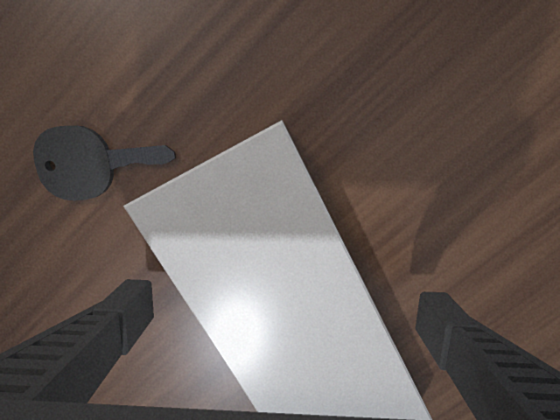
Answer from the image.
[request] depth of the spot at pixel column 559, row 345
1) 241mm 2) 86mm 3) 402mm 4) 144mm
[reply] 4
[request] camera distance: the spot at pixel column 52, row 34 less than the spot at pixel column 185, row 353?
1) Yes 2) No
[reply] 1
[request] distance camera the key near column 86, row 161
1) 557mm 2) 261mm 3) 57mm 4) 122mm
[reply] 4
